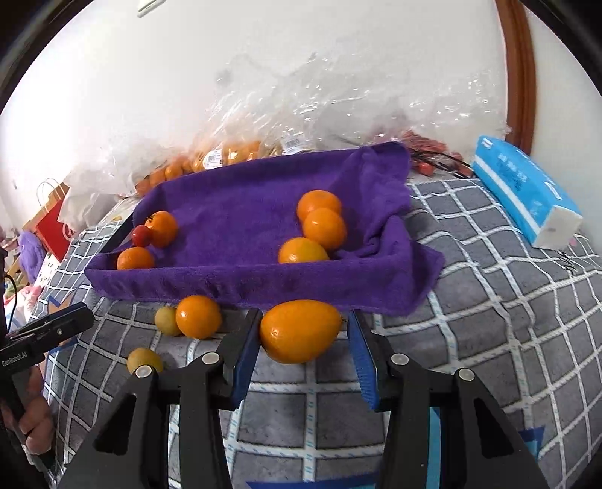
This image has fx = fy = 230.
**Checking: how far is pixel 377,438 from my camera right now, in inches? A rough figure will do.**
3 in

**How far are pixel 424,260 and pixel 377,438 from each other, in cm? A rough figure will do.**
13 cm

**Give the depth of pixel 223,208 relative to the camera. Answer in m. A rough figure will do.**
0.28 m

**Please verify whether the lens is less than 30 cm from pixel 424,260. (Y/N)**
Y

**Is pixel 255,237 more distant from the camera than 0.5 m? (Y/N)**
N

